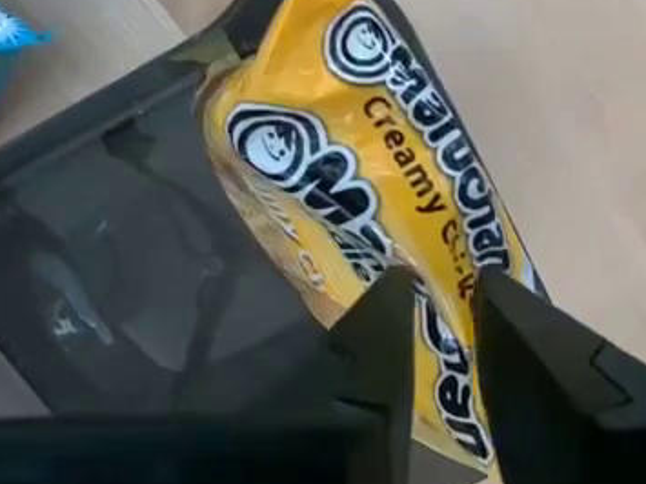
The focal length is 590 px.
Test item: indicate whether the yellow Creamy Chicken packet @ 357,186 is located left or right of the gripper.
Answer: Left.
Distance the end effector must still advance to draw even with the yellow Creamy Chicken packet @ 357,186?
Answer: 1.3 cm.
